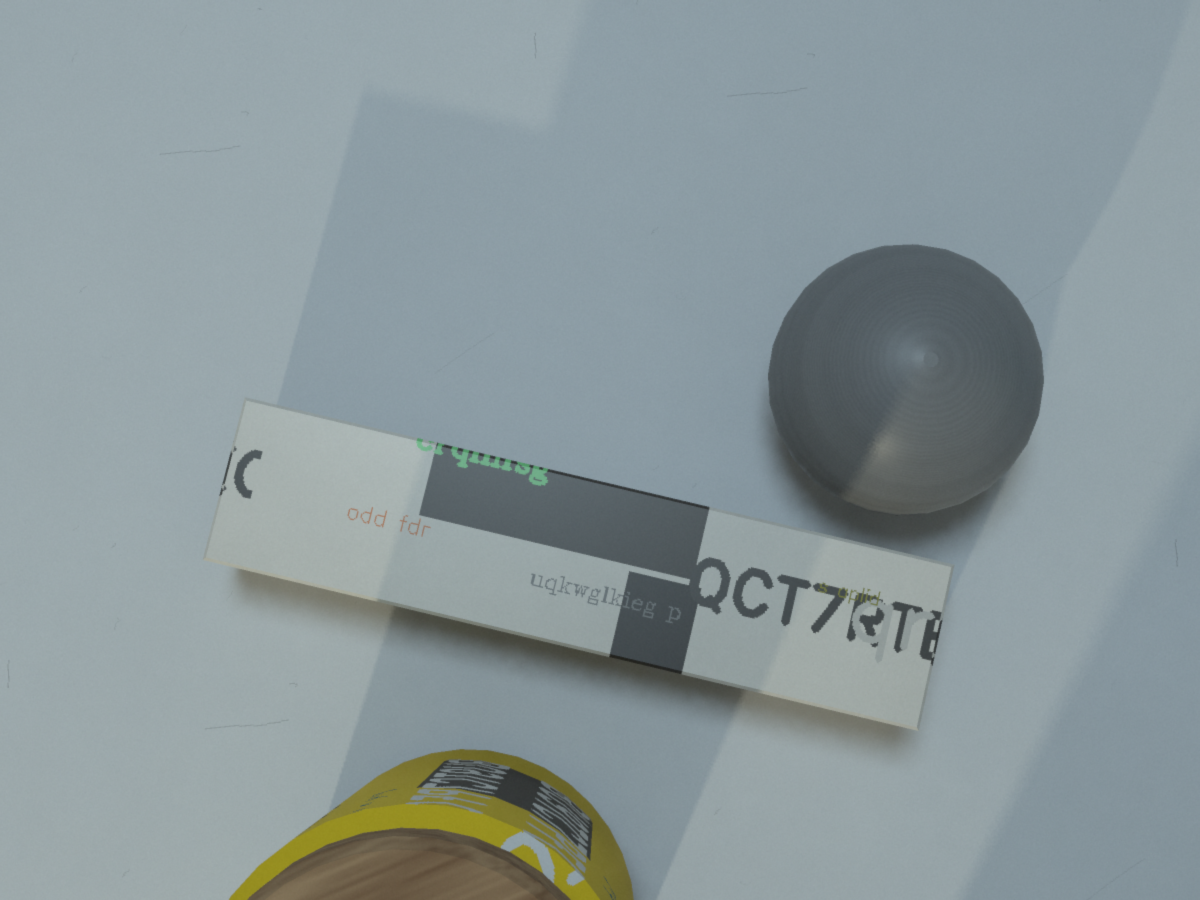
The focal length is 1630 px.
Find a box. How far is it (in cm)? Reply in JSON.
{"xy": [580, 563], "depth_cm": 39.5}
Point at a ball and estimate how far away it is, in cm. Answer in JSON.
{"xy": [906, 379], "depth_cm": 36.9}
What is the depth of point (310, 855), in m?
0.290
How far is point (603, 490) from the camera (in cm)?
39.7
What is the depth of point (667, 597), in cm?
39.4
